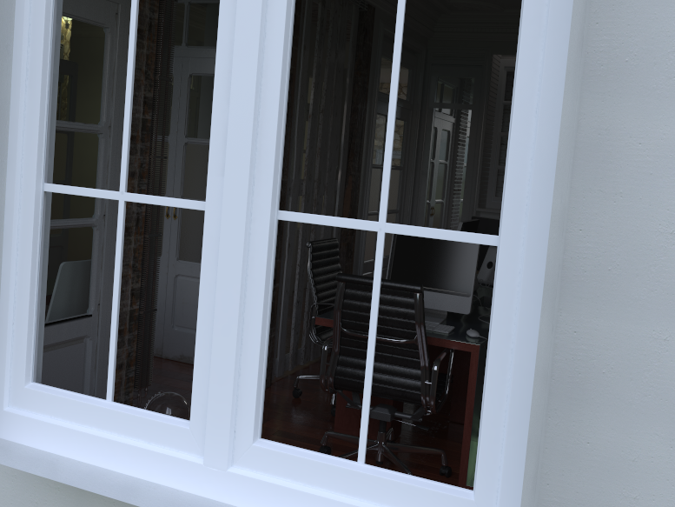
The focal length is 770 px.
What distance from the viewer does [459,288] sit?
404cm

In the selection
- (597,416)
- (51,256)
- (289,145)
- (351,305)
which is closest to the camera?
(597,416)

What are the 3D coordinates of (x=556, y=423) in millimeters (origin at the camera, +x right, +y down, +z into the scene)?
(487, 378, 1724)

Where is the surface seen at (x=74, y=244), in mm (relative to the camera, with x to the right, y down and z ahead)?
(-1194, -41, 3511)

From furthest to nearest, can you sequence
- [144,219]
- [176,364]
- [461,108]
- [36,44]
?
[461,108], [176,364], [144,219], [36,44]

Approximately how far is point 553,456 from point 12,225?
1.54 meters

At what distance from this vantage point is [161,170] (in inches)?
155

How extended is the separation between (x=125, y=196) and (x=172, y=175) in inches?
141

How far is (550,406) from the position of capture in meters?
1.73

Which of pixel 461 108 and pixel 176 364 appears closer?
pixel 176 364

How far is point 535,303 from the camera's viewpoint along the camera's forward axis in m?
1.59

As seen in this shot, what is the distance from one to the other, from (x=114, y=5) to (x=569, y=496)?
289 centimetres

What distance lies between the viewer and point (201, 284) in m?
1.93

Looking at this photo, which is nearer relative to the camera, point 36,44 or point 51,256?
point 36,44

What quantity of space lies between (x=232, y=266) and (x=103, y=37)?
2.09 m

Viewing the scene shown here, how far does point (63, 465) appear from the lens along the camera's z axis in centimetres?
207

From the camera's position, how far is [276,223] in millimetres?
1858

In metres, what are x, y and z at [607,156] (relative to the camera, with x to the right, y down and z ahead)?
(0.58, -0.21, 1.63)

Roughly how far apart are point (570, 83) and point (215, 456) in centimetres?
121

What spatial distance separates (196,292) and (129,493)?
364 centimetres

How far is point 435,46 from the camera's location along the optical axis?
7345mm

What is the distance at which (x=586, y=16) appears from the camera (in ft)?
5.21

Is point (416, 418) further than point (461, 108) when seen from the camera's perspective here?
No
